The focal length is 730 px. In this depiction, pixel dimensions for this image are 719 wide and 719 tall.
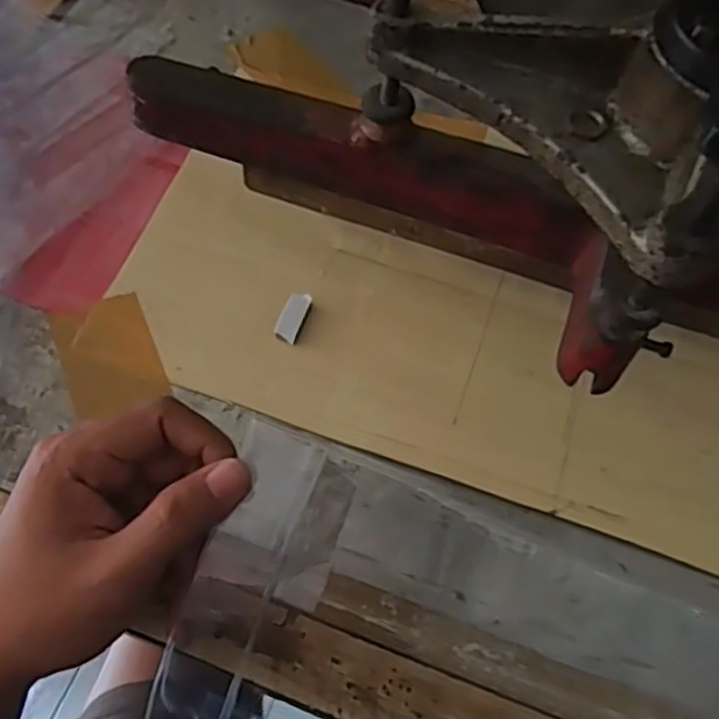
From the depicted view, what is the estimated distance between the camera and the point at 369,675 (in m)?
0.314

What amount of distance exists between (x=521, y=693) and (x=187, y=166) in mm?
336

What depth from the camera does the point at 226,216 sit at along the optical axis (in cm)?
42.1

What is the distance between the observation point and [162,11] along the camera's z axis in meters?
0.513

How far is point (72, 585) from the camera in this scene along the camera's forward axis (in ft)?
0.820

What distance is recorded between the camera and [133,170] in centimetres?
43.6

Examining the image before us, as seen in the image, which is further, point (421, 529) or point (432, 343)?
point (432, 343)

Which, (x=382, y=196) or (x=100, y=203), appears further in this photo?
(x=100, y=203)

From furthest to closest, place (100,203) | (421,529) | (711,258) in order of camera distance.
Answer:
(100,203) > (421,529) > (711,258)

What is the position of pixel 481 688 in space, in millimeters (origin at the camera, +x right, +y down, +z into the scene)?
(53, 143, 312)

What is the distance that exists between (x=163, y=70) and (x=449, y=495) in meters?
0.244

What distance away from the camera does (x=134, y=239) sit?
16.27 inches

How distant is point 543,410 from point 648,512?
6.9 cm

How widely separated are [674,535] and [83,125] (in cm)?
40.0

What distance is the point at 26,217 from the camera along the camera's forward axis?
405mm

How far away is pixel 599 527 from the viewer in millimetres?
348

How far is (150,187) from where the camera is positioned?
1.409 ft

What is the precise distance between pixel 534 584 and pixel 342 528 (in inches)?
3.63

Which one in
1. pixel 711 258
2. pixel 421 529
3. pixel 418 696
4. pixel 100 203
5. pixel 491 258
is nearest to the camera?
pixel 711 258

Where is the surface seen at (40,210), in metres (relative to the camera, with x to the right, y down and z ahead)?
(-0.180, -0.084, 0.409)

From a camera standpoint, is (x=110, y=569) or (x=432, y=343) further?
(x=432, y=343)

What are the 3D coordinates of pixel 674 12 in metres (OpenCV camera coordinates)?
(0.102, -0.112, 0.249)

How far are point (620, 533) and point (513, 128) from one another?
0.193m
